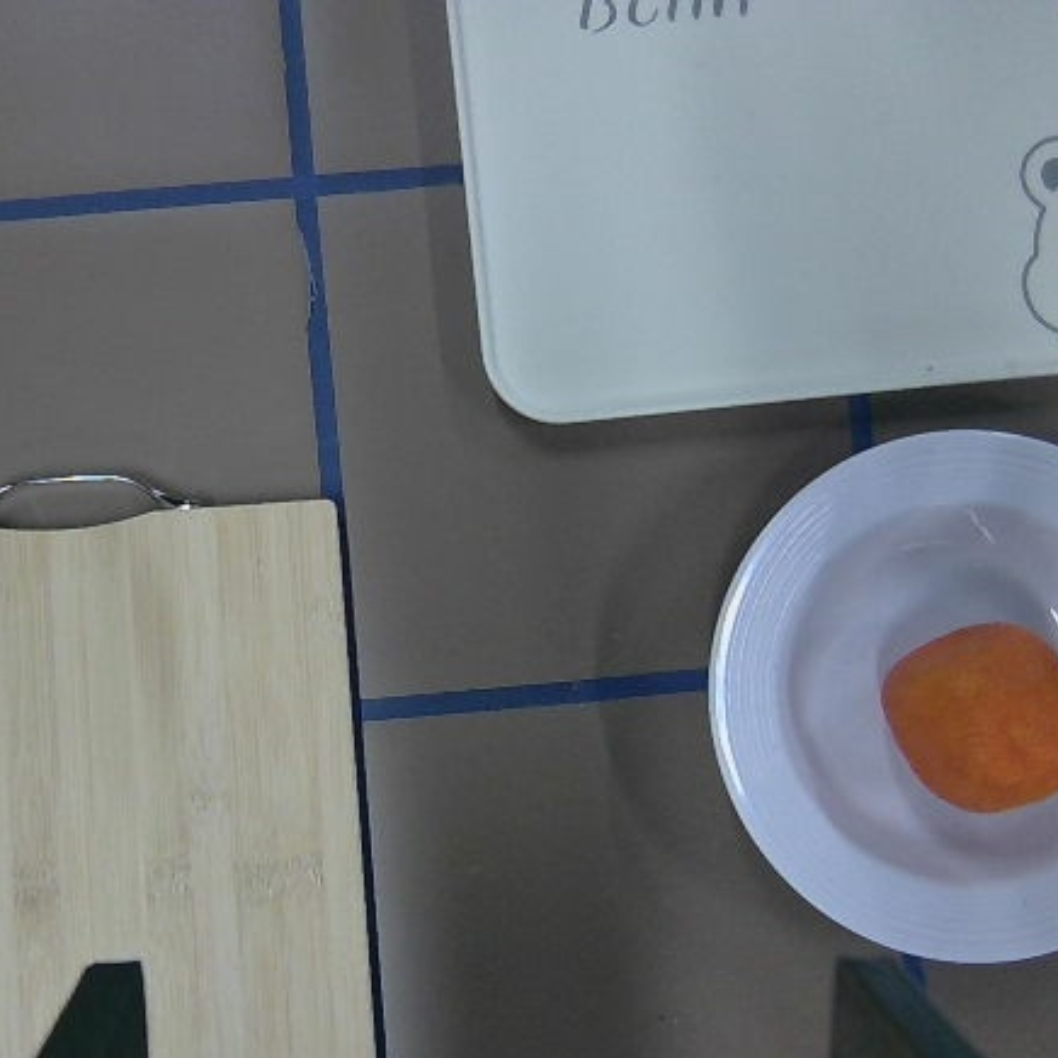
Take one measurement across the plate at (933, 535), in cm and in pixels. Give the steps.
Actual size ≈ 22.0 cm
Opposite edges: (935, 435), (935, 957)
Size in pixels = 957 − 435 = 522 px
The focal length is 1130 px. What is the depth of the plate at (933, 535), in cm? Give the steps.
Depth = focal length × actual size / size in pixels = 1130 × 22.0 / 522 = 47.6 cm
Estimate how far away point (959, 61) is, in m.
0.519
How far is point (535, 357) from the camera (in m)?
0.510
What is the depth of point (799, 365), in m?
0.511
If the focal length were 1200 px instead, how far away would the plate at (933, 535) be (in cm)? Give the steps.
Depth = focal length × actual size / size in pixels = 1200 × 22.0 / 522 = 50.6 cm
